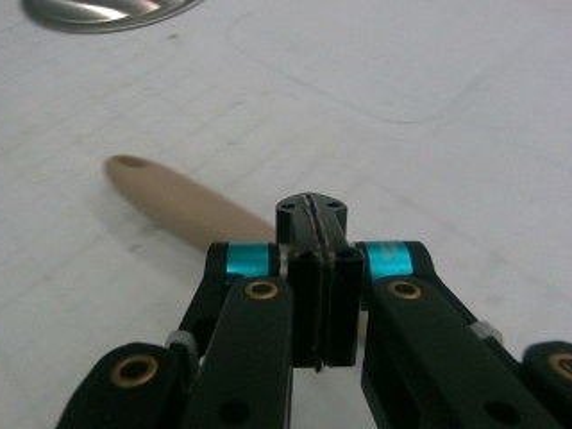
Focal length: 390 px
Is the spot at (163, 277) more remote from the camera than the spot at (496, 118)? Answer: no
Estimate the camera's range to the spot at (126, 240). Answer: 15.0 centimetres
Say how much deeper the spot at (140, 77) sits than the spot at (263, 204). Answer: 5.5 centimetres
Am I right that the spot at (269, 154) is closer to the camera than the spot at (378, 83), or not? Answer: yes
